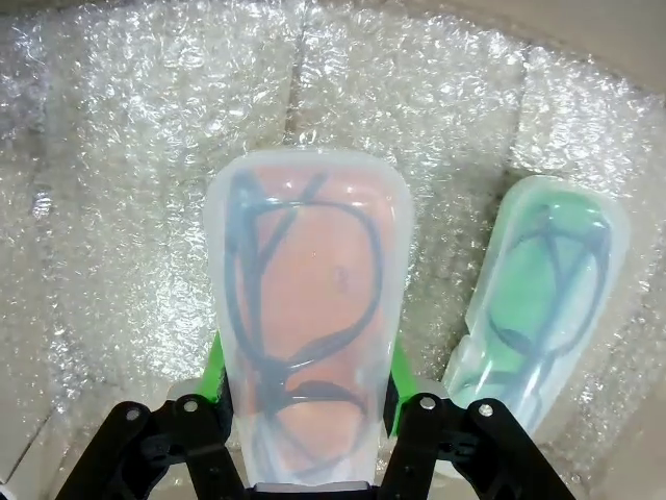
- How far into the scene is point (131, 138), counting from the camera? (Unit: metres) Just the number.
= 0.130
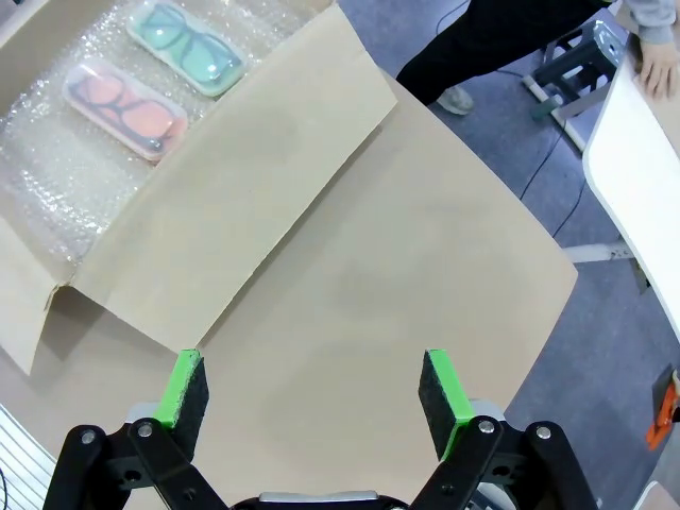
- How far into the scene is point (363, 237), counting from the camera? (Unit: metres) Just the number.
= 0.407
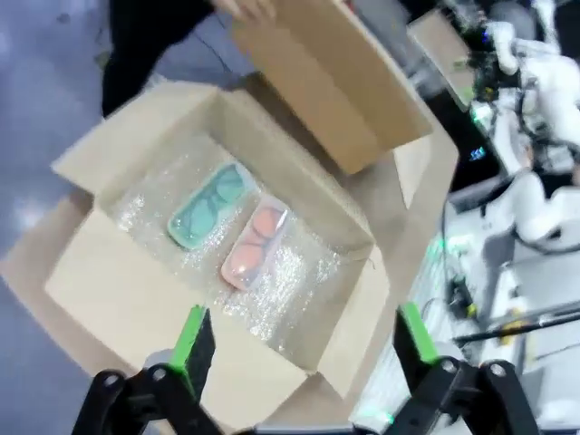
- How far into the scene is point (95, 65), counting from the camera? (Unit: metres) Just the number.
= 1.318
